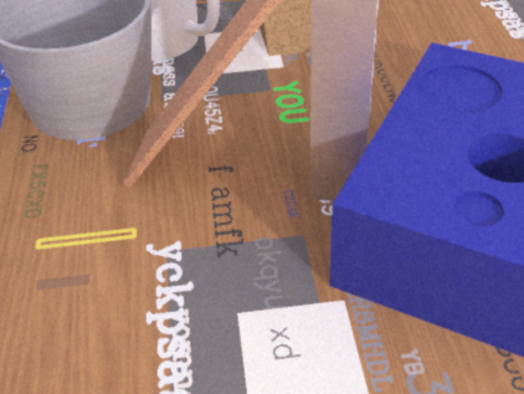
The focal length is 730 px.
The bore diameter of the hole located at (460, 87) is 5 centimeters.
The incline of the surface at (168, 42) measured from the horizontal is 88 degrees.
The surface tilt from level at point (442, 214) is 0 degrees.
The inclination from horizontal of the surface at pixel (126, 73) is 82 degrees.
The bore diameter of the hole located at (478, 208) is 3 centimeters.
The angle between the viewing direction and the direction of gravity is 46 degrees.
